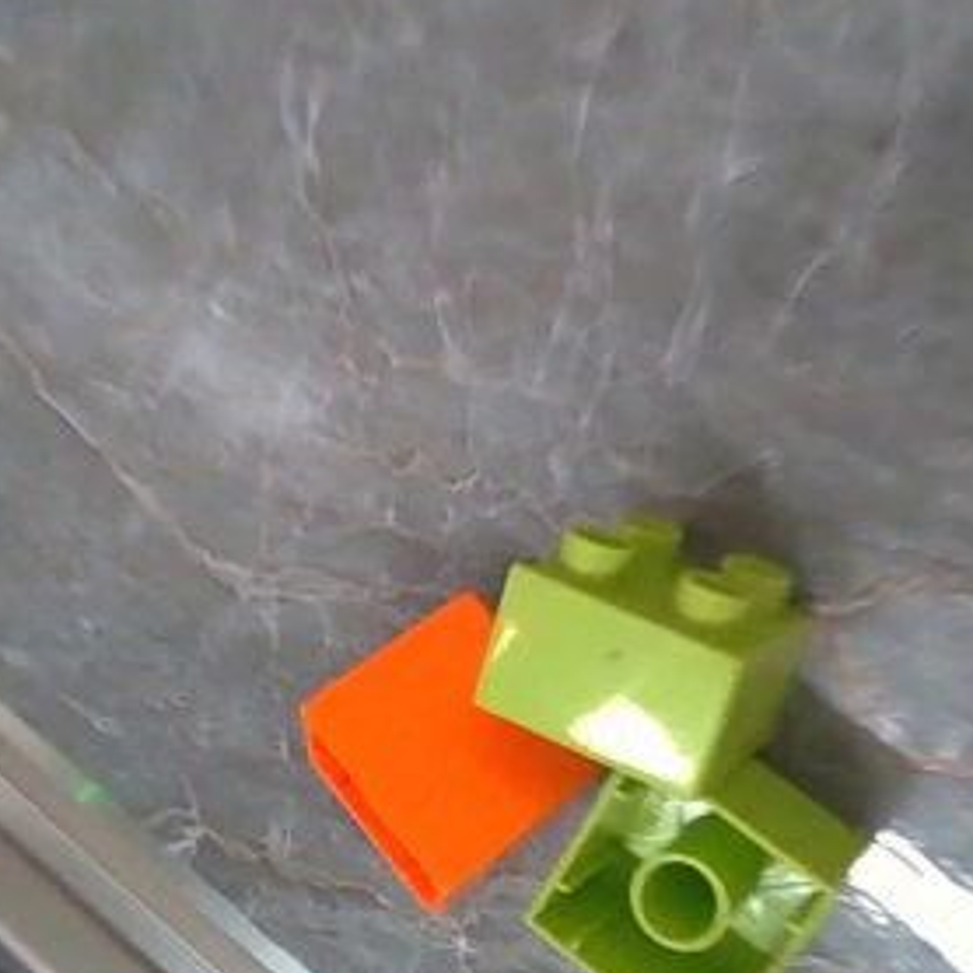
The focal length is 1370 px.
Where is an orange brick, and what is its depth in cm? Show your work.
Position in the image: (428, 757)
Endpoints: (375, 653), (516, 840)
Size in pixels = sqrt((516 - 375)^2 + (840 - 653)^2) = 234 px
True size ≈ 3.2 cm
Distance = focal length * true size / size in pixels = 1370 * 3.2 / 234 = 18.7 cm
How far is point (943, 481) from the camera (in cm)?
17.7
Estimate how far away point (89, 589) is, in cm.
23.1
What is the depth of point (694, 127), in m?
0.181
